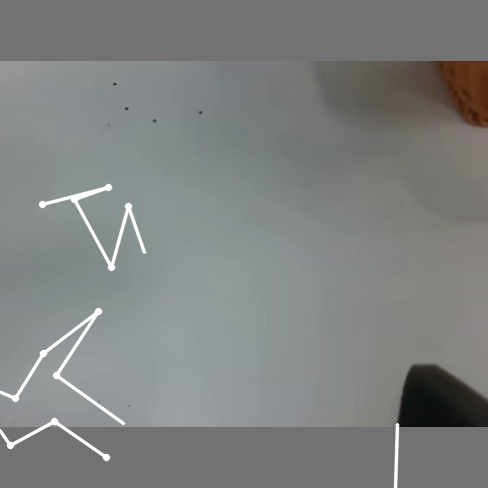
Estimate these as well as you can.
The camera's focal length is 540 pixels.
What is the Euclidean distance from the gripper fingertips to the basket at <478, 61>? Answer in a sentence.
From the fingertips, the distance to the basket at <478, 61> comes to 0.363 m.
